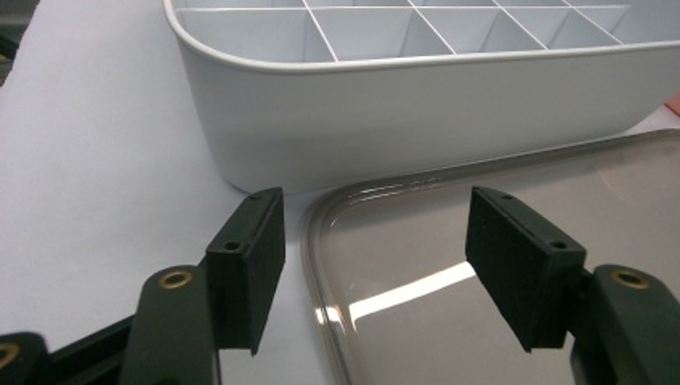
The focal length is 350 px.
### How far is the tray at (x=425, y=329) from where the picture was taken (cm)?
14.2 centimetres

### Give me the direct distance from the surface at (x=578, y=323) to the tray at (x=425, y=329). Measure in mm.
84 millimetres

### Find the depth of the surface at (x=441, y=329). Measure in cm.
14.3 centimetres

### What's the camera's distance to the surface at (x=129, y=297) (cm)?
13.2 centimetres

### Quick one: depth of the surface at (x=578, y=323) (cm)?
6.5 centimetres

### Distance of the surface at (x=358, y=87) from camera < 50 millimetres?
No

